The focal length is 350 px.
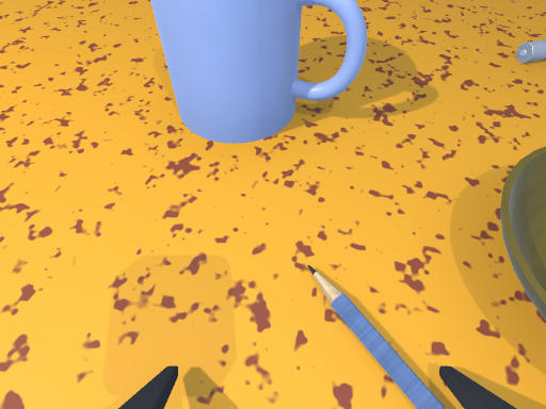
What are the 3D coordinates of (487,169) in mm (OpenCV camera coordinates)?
(121, -20, 194)

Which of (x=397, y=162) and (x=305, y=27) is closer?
(x=397, y=162)

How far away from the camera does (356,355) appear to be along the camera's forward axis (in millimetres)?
133

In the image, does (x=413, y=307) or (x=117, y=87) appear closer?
(x=413, y=307)

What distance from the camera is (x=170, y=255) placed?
0.160 m

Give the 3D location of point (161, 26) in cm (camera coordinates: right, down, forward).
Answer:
(-5.5, -8.7, 16.9)

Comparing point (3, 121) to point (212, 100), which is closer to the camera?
point (212, 100)

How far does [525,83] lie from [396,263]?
0.628 ft

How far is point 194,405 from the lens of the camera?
12.2 centimetres

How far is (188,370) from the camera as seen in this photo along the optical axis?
12.9cm

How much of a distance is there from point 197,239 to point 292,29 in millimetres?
115

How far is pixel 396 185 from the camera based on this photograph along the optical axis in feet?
0.613

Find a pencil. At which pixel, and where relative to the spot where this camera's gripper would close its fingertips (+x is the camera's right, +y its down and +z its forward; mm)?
[379,346], offset (26, -7, 4)

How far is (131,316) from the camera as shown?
5.59 inches

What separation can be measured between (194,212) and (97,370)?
7.9 cm

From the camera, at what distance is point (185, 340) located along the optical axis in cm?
13.6

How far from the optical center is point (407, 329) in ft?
0.456

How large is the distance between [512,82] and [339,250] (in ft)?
0.652

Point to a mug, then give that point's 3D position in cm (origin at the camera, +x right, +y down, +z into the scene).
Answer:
[246, 63], at (-1.3, -6.9, 16.9)
